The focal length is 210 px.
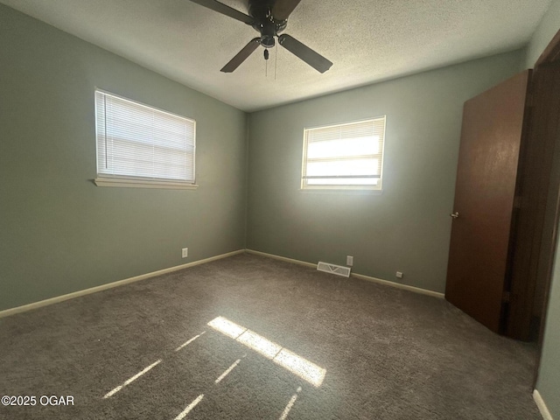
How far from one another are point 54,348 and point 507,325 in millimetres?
3523

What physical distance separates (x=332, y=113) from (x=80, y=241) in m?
3.52

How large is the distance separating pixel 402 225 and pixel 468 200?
725 mm

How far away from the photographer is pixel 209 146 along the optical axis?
346 cm

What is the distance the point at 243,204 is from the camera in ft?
13.7

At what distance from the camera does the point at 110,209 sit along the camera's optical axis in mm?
2453

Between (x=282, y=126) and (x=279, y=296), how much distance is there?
8.92ft

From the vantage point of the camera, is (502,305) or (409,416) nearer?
(409,416)

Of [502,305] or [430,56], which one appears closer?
[502,305]

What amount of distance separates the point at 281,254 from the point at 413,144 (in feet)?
8.43

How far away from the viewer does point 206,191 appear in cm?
349

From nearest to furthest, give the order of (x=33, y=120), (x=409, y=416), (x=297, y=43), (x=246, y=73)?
(x=409, y=416)
(x=297, y=43)
(x=33, y=120)
(x=246, y=73)

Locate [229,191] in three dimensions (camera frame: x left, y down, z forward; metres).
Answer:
(0.91, -0.34, 3.87)

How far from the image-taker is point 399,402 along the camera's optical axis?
1.19 meters

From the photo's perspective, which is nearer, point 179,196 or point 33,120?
point 33,120

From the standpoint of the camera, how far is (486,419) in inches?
43.6

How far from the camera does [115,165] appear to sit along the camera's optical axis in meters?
2.48

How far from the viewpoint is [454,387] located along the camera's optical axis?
1.30 m

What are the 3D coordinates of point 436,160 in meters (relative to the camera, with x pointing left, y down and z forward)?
(-1.82, -0.58, 2.49)

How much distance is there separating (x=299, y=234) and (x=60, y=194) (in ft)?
9.68

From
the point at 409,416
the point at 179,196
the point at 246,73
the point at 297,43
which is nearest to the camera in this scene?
the point at 409,416

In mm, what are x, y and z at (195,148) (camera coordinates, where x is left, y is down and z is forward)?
(1288, -941, 3254)

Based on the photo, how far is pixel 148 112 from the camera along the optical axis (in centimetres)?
272
